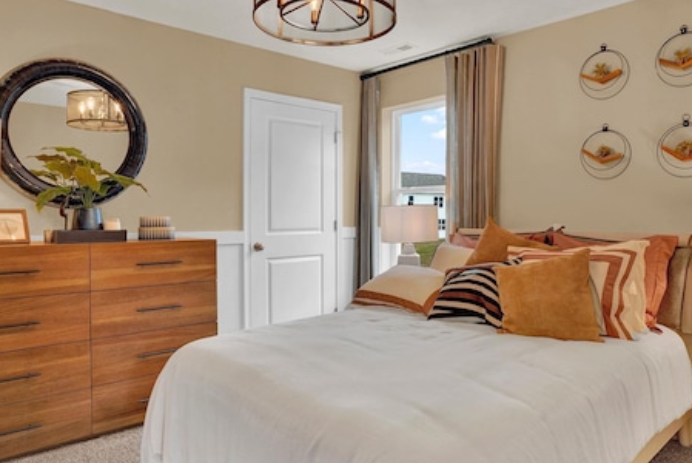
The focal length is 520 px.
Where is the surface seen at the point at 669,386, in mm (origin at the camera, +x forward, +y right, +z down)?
(2133, 1358, 648)

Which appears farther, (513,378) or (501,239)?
(501,239)

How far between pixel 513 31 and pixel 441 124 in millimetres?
936

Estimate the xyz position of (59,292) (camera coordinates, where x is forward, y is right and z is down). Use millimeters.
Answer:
(2692, -1419, 298)

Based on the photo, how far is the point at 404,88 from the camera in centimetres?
428

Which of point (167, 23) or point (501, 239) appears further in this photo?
point (167, 23)

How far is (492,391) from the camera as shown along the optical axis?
1530 millimetres

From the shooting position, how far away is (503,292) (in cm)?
226

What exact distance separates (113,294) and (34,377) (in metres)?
0.51

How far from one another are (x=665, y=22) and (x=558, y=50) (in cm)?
63

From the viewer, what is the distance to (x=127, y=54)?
11.1ft

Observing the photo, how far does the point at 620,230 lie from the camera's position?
3.01 m

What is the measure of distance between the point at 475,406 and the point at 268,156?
3015 mm

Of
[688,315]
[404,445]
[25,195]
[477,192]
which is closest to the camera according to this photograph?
[404,445]

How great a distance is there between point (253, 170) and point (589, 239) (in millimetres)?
2418

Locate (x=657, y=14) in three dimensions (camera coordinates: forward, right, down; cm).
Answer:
(282, 178, -124)

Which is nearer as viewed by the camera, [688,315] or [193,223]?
[688,315]

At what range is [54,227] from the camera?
3187 millimetres

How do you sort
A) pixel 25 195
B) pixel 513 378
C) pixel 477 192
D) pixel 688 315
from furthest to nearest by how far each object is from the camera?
pixel 477 192 → pixel 25 195 → pixel 688 315 → pixel 513 378

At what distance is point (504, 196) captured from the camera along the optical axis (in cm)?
359

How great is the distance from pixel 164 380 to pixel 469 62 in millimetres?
2893

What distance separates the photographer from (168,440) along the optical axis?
2.06 m

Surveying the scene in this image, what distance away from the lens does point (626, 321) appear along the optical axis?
2165mm
